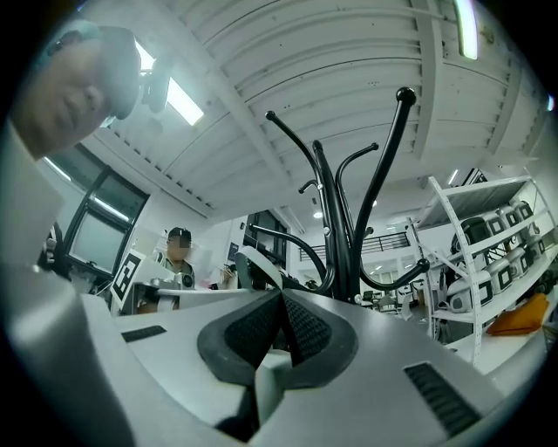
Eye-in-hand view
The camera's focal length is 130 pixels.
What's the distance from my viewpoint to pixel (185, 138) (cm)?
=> 130.2 cm.
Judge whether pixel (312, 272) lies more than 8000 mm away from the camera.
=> No.
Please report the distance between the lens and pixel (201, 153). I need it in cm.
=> 152.6 cm.
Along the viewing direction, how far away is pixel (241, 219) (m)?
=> 3.675 m.
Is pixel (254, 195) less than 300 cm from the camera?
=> Yes.
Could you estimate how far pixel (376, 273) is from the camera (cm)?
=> 445.7 cm.
